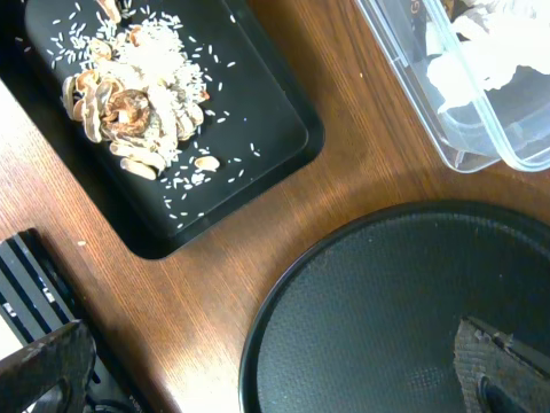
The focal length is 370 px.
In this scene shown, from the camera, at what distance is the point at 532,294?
34.5 cm

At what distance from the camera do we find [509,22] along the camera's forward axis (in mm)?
276

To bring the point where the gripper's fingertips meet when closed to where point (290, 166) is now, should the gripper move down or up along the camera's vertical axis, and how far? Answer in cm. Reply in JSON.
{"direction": "up", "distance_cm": 6.8}

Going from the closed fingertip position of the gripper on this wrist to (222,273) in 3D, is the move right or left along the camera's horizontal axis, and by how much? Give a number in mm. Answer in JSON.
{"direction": "left", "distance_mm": 49}

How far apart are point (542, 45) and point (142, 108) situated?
318 millimetres

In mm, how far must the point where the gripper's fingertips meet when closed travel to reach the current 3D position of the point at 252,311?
271

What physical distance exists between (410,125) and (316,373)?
250 millimetres

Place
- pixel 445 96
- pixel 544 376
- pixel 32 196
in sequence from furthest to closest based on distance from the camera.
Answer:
pixel 32 196 > pixel 445 96 > pixel 544 376

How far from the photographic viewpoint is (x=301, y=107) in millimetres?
317

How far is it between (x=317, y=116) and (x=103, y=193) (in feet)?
0.632

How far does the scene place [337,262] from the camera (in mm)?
345

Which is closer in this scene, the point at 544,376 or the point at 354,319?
the point at 544,376

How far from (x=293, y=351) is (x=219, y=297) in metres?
0.089

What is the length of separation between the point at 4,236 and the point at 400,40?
1.302ft

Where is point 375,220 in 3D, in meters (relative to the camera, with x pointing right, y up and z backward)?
(0.090, -0.013, -0.335)

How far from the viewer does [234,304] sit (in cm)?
35.5

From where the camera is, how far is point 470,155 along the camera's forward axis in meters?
0.327

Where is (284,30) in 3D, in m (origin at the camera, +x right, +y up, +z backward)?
(0.008, 0.149, -0.315)

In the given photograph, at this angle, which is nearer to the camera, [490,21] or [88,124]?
[490,21]

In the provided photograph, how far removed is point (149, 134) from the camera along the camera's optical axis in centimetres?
32.0

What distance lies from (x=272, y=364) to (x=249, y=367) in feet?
0.075

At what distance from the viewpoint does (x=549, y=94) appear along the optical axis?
316 millimetres

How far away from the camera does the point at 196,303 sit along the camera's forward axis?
0.356 m

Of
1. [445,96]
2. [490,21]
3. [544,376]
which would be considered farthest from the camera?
[445,96]

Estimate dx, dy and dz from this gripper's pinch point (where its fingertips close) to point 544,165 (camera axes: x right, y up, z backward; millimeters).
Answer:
(164, 59, -128)

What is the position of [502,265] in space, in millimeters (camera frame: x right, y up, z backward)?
(211, -55, -342)

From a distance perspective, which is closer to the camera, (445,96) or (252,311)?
(445,96)
